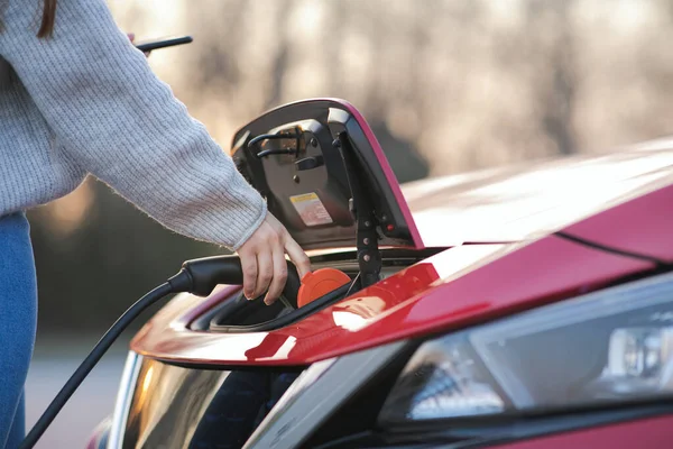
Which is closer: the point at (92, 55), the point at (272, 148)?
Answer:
the point at (92, 55)
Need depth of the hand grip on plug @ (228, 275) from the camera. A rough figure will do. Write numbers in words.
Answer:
one hundred eighty-two centimetres
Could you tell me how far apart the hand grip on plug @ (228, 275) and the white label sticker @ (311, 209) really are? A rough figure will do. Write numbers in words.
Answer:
twenty-four centimetres
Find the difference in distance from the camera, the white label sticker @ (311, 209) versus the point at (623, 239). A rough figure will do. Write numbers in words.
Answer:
fifty-eight centimetres
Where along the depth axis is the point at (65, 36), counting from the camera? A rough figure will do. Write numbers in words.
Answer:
one hundred sixty-two centimetres
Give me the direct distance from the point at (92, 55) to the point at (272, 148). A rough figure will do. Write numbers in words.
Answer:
forty-one centimetres
